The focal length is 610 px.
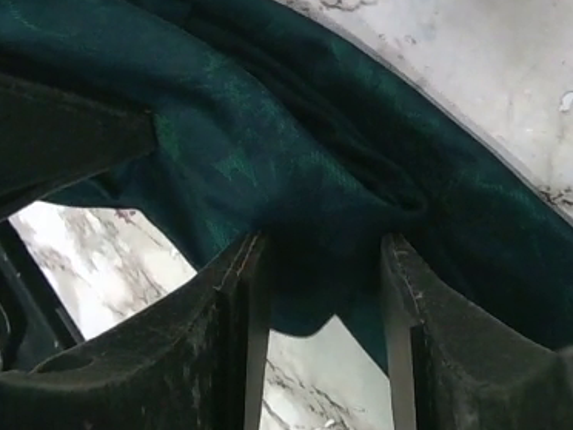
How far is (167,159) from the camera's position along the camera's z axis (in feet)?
0.533

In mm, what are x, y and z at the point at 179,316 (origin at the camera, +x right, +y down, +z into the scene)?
(-16, 15, 94)

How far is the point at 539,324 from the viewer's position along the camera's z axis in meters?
0.135

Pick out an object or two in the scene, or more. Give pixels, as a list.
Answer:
- tie (281, 133)

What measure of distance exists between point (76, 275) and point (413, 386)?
236 mm

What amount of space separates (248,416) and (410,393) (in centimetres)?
4.5

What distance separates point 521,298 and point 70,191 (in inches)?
5.08

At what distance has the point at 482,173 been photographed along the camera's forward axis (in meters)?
0.138

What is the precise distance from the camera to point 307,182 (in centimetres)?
14.8

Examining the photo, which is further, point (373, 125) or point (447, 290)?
point (373, 125)

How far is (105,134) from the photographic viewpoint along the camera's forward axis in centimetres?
15.0

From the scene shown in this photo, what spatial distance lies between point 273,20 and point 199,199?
5.2 cm

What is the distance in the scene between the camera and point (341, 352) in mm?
188

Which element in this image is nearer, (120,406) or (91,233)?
(120,406)

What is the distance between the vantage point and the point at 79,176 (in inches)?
6.13

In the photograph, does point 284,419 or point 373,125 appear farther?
point 284,419

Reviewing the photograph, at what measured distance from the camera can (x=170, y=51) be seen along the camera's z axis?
0.464 feet

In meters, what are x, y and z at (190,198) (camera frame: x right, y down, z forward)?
(-0.026, -0.005, 0.167)
